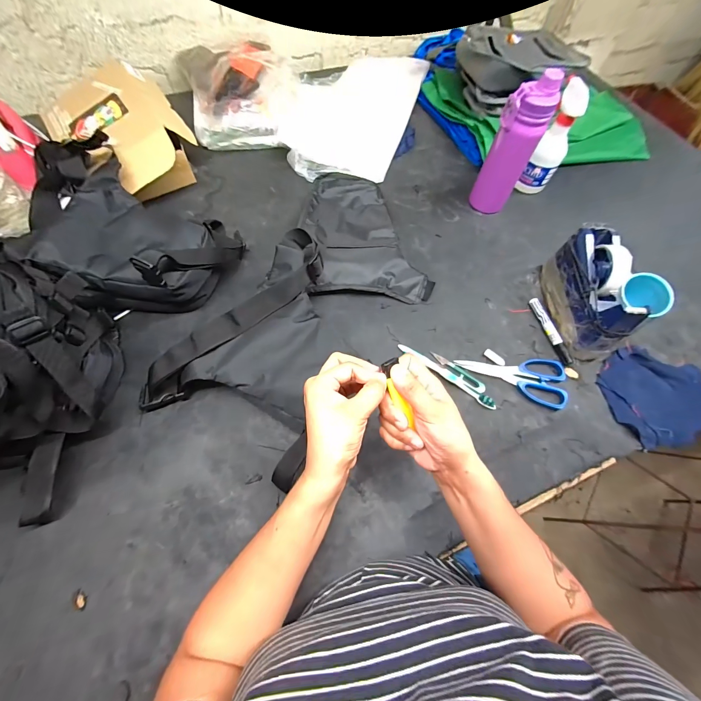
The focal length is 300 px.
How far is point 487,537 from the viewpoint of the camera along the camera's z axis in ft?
0.933

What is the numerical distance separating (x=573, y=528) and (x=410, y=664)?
1.334 metres

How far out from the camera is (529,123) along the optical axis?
514 mm

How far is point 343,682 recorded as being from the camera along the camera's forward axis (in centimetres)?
19.0

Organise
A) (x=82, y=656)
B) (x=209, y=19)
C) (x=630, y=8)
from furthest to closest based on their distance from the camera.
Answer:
(x=630, y=8)
(x=209, y=19)
(x=82, y=656)

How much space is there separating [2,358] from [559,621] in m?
0.600

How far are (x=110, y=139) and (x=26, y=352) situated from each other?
46.6 centimetres

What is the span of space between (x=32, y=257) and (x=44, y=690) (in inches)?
20.73

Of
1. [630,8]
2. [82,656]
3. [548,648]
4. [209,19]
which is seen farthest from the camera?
[630,8]

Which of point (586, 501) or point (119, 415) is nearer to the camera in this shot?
point (119, 415)

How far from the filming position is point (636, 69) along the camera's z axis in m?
1.374

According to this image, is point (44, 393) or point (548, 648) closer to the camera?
point (548, 648)

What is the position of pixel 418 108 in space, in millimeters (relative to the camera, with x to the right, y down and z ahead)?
(186, -659, 818)

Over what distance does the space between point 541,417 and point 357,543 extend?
33.9cm

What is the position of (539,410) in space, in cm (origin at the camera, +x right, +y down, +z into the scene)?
(30.2, 9.6, 48.1)

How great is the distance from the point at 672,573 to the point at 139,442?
1611 millimetres

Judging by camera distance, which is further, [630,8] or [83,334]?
[630,8]

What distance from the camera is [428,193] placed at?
694 millimetres

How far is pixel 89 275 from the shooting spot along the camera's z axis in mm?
454

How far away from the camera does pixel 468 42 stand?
74.2 centimetres

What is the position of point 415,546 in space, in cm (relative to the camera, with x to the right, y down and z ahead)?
(8.5, 25.7, 39.5)

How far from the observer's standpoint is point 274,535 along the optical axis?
259mm

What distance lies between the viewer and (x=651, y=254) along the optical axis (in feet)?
2.193
